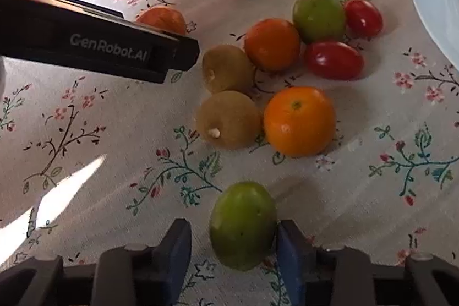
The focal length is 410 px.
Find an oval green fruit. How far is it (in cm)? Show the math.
Position in the image: (243, 224)
Edges: (233, 268), (252, 181)
Size in pixels = sqrt((252 - 233)**2 + (268 - 181)**2) = 89 px
Actual size ~ 3.5 cm
Depth = focal length * actual size / size in pixels = 410 * 3.5 / 89 = 16.1 cm
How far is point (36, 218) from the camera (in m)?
0.201
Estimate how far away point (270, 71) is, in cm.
21.9
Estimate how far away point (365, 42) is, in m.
0.215
